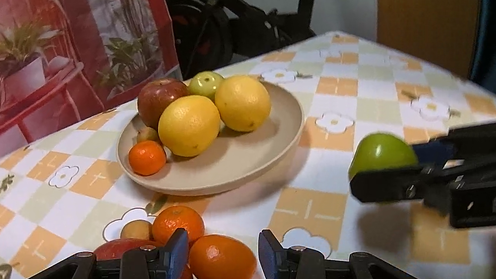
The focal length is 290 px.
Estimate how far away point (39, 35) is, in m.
0.674
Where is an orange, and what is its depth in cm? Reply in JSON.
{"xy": [222, 262], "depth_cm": 17.5}
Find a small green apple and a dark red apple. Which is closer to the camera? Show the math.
Small green apple: pixel (378, 151), depth ~ 16.4 cm
Dark red apple: pixel (159, 93), depth ~ 30.9 cm
Depths: 16.4 < 30.9
Closer: small green apple
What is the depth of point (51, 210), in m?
0.286
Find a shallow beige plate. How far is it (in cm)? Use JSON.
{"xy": [237, 158], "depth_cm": 29.1}
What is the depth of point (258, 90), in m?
0.291
